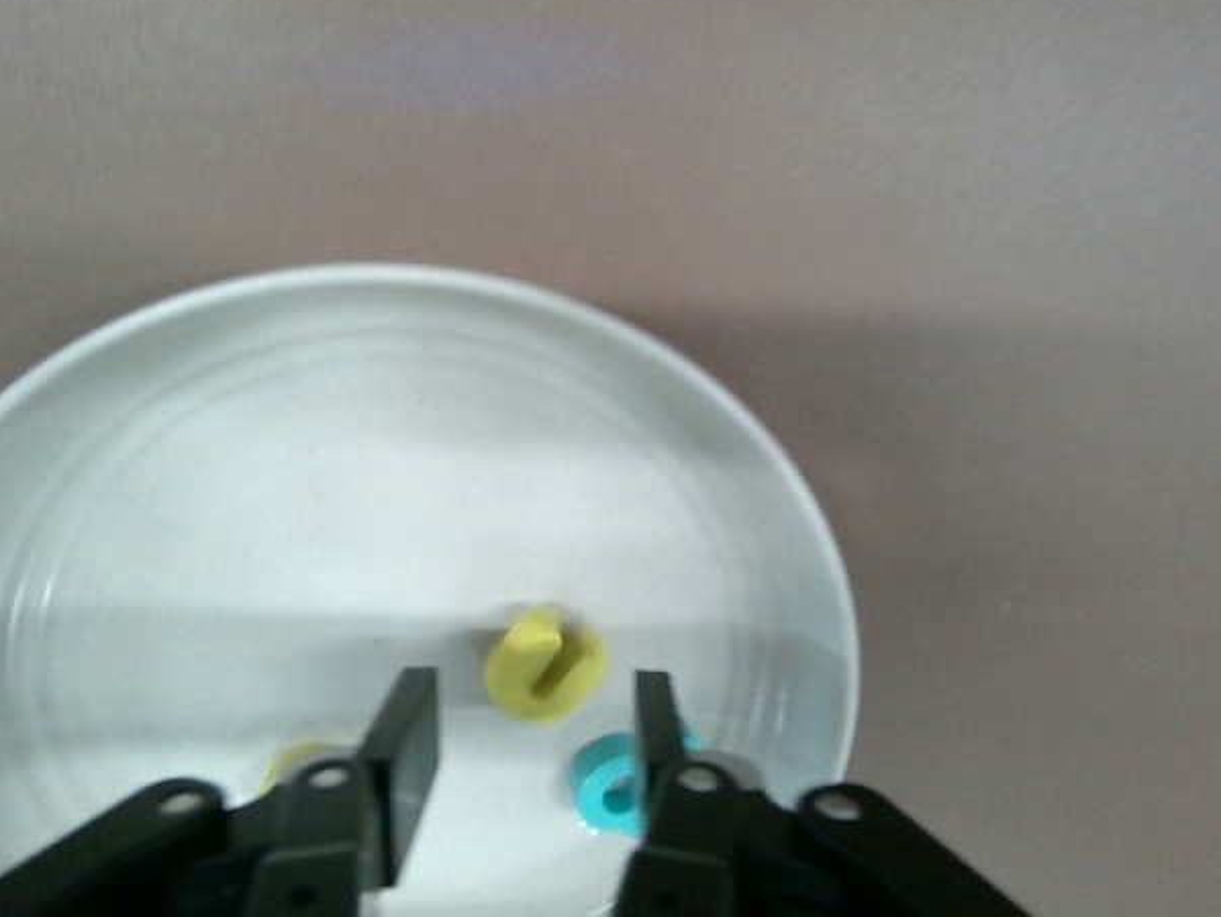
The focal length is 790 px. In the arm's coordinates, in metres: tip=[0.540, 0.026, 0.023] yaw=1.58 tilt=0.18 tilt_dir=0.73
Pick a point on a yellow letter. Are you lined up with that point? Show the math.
Yellow letter: at (544, 666)
Where the gripper would land: (534, 675)
Gap right in the image ≈ 0.002 m
Gap up in the image ≈ 0.000 m
Image right, in the arm's axes = (cos(yaw), sin(yaw)) = (cos(1.58), sin(1.58)) = (-0.009, 1.000)
Image up, in the arm's axes = (-sin(yaw), cos(yaw)) = (-1.000, -0.009)
Move = gap right · image right + gap up · image up = 0.002 · (-0.009, 1.000) + 0.000 · (-1.000, -0.009) = (0.000, 0.002) m
Goal = tip + move = (0.540, 0.026) + (0.000, 0.002) = (0.540, 0.028) m
Distance to move = √(0.000² + 0.002²) = 0.002 m
Lined up (within 0.02 m)? 0.002 < 0.02, so yes
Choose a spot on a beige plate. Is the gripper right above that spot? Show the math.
Beige plate: at (791, 529)
Where the gripper would land: (534, 675)
Gap right in the image ≈ 0.055 m
Gap up in the image ≈ 0.034 m
Image right, in the arm's axes = (cos(yaw), sin(yaw)) = (cos(1.58), sin(1.58)) = (-0.009, 1.000)
Image up, in the arm's axes = (-sin(yaw), cos(yaw)) = (-1.000, -0.009)
Move = gap right · image right + gap up · image up = 0.055 · (-0.009, 1.000) + 0.034 · (-1.000, -0.009) = (-0.034, 0.055) m
Goal = tip + move = (0.540, 0.026) + (-0.034, 0.055) = (0.506, 0.081) m
Distance to move = √((-0.034)² + 0.055²) = 0.065 m
Lined up (within 0.02 m)? 0.065 ≥ 0.02, so no
